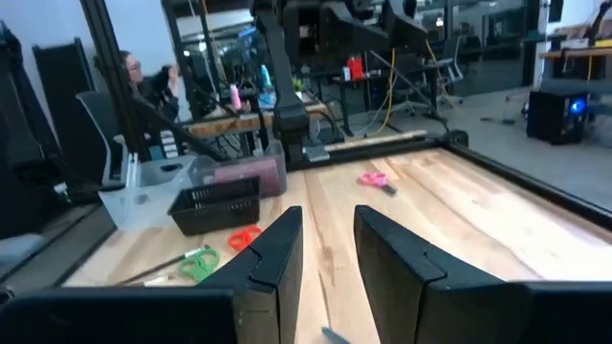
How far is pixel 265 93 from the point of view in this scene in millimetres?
1701

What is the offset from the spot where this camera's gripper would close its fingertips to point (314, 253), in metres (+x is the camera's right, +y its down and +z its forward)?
(0.003, 0.097, 0.317)

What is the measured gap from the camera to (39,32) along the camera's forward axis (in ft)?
8.973

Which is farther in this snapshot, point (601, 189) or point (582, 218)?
point (601, 189)

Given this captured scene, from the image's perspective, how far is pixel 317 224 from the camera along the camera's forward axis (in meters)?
0.501

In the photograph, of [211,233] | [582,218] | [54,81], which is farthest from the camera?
[54,81]

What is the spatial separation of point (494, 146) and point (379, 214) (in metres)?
3.425

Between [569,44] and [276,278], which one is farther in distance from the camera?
[569,44]

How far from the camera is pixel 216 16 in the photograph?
4518mm

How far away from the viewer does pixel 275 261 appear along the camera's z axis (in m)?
0.066

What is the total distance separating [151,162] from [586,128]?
11.684 ft

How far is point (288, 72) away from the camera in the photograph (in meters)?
0.708

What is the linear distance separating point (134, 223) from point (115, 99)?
296 mm

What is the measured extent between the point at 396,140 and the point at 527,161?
2.358 m

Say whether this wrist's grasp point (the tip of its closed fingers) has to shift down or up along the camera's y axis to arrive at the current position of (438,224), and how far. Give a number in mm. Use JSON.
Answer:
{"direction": "down", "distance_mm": 61}

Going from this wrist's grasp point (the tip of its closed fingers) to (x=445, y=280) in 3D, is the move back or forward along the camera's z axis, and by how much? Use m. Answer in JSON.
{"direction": "back", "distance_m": 0.051}

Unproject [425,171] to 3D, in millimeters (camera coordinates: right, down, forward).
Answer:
(250, 3, 642)

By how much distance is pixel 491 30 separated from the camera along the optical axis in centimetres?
452.4

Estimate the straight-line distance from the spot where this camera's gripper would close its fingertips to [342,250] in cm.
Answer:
33.0

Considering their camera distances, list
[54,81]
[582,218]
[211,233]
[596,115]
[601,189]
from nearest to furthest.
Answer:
[582,218]
[211,233]
[601,189]
[54,81]
[596,115]

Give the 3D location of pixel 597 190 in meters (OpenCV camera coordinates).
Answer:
(1.865, 0.133, 1.949)

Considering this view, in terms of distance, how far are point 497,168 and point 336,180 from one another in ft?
1.014

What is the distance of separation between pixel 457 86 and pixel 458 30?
2.655 ft

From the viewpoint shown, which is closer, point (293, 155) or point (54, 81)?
point (293, 155)

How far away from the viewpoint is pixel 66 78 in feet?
7.177

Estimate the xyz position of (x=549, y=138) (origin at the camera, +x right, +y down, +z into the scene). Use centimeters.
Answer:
(227.0, -29.4, 283.6)

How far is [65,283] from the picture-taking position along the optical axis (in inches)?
17.44
